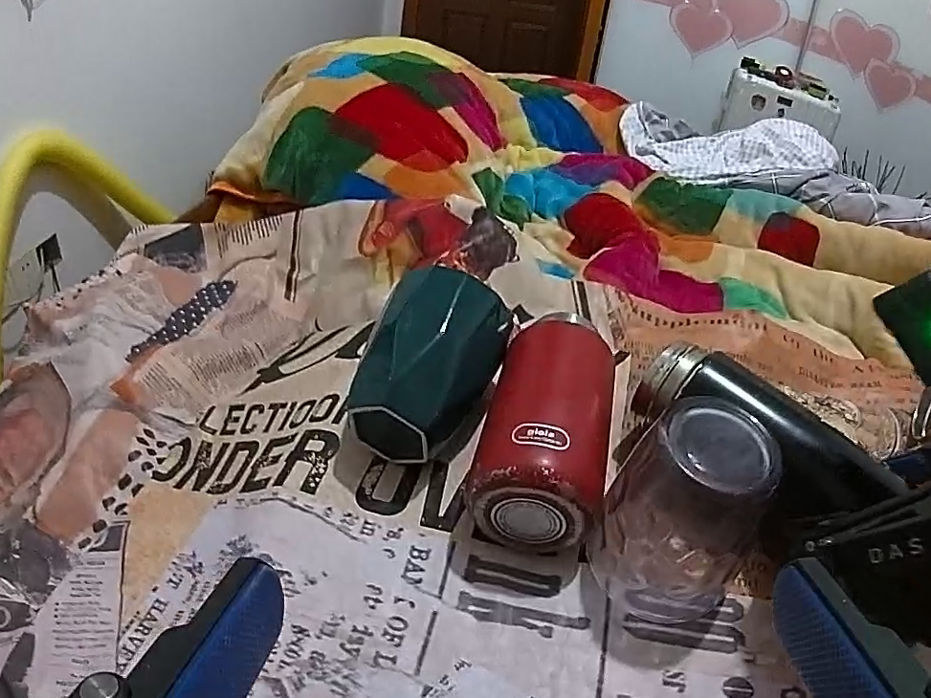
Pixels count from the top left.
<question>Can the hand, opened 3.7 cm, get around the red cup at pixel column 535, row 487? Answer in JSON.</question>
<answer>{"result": false}</answer>
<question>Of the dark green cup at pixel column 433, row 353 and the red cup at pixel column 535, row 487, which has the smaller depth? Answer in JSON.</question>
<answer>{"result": "red cup"}</answer>
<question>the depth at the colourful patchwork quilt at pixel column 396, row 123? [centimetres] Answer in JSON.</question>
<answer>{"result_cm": 64.8}</answer>
